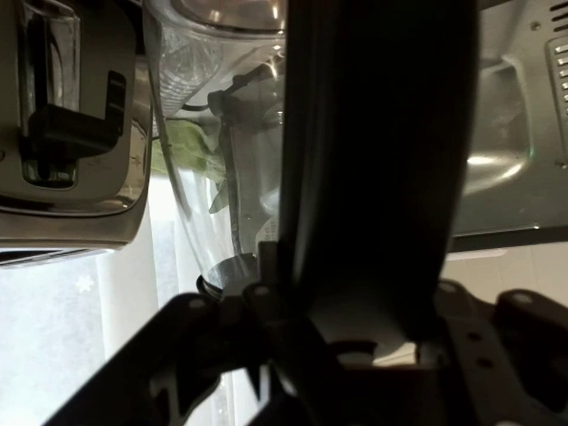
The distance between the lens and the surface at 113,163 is 22 cm.
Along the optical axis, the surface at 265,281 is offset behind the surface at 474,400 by 5 cm.
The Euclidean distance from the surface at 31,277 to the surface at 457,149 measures 63 cm.
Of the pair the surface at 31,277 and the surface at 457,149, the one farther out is the surface at 31,277.
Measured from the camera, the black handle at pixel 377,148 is 10 cm away.
